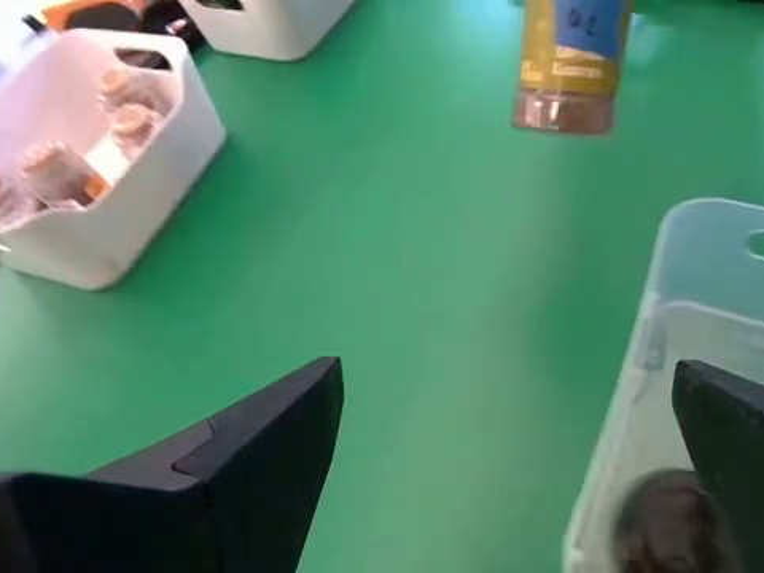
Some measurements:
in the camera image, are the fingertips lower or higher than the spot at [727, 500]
The fingertips are higher in the camera image.
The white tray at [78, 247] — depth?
In camera coordinates, the white tray at [78, 247] has a depth of 347 mm.
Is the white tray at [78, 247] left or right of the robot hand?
In this image, the white tray at [78, 247] sits on the gripper's left.
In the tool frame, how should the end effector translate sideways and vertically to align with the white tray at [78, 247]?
The alignment correction needed for the white tray at [78, 247] in the gripper frame is 263 mm to the left and 34 mm down.
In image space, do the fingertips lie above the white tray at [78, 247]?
No.
